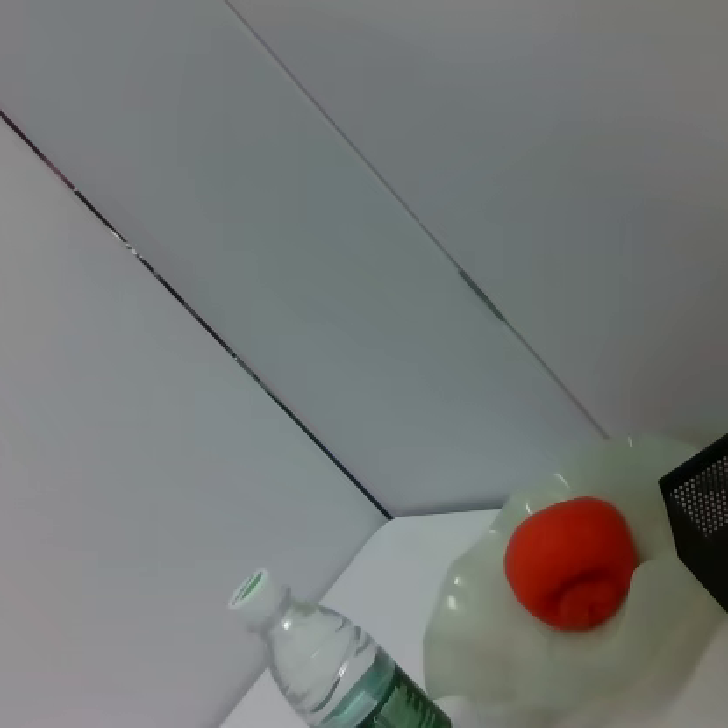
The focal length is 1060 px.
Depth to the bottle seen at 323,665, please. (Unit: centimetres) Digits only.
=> 61.6
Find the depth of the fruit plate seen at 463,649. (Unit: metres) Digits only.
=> 0.691
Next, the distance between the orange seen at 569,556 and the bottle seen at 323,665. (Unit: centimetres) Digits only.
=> 16.4
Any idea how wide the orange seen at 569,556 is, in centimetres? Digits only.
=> 8.3
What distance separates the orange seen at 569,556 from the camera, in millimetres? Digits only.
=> 666
